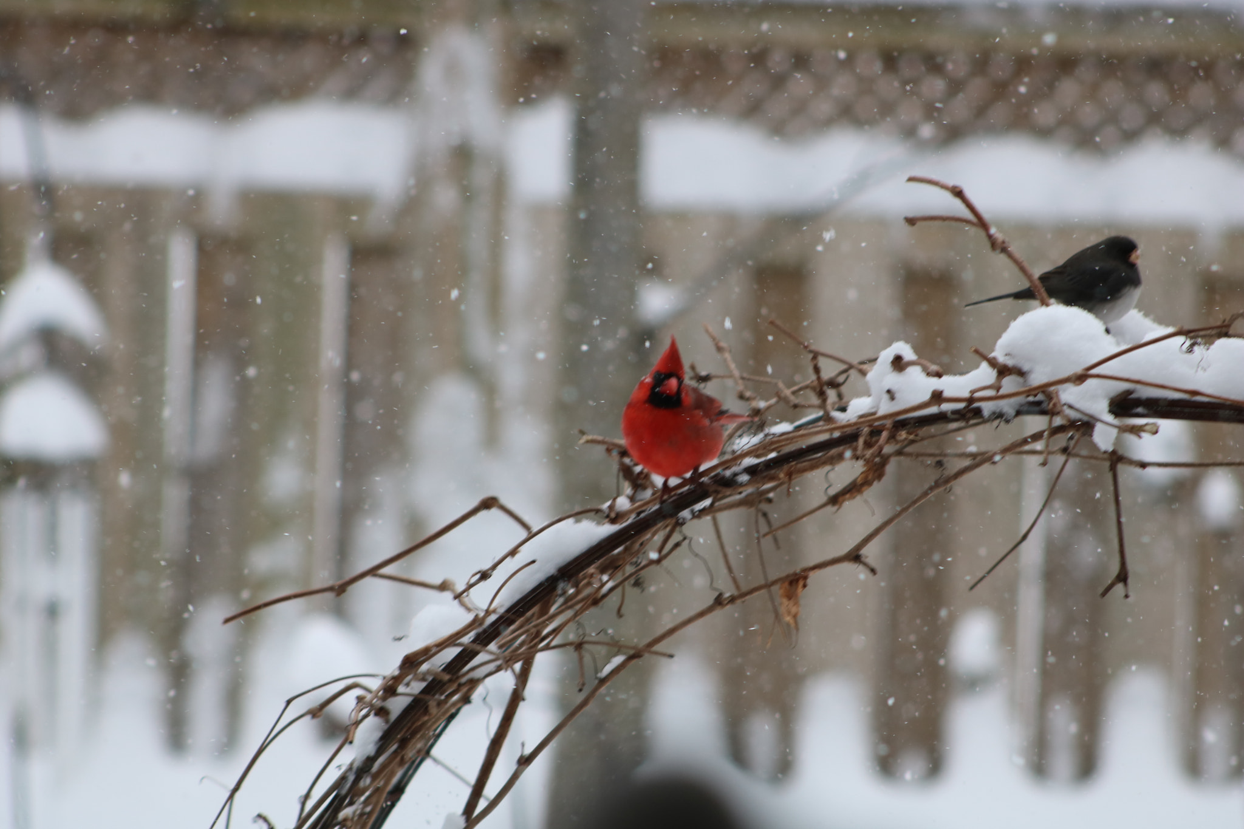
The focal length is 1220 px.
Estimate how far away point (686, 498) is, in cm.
99.4
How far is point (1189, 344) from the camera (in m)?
0.948
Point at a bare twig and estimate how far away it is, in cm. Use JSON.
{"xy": [389, 562], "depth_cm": 103.2}
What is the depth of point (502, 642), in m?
1.015
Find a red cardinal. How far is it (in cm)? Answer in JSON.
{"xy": [673, 420], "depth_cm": 111.7}
